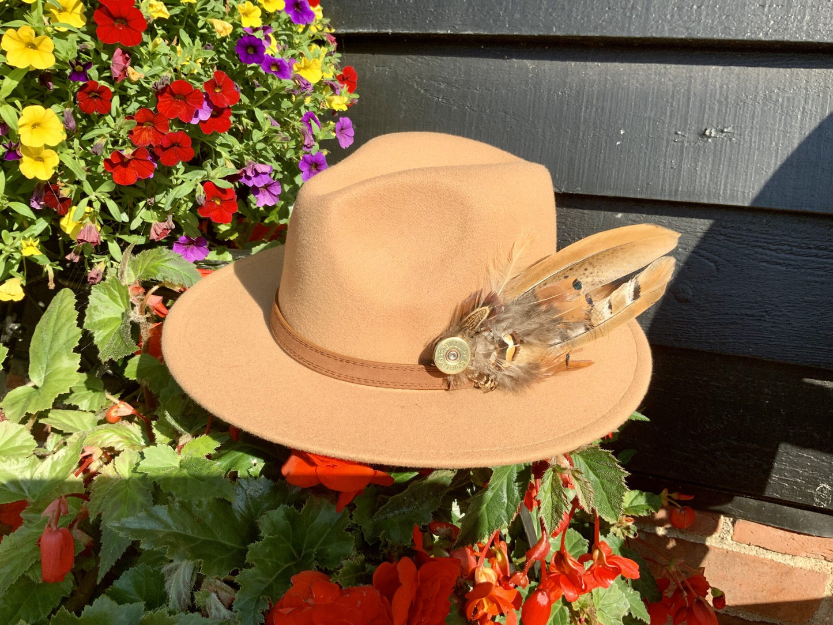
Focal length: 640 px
<question>So how far away from us is the feather hat pin near x=553, y=308 in this picture (cm)?</question>
<answer>45.9 cm</answer>
<question>Looking at this picture, how long is the hat brim near x=381, y=417 (cm)?</question>
<answer>33.0 cm</answer>
<question>What is the length of the tan fedora hat near x=391, y=316 at its widest or tallest, whichever is longer (cm)?</question>
<answer>32.8 cm</answer>
<question>Check the length of the feather hat pin near x=553, y=308. Give it in cm.</question>
<answer>19.5 cm</answer>
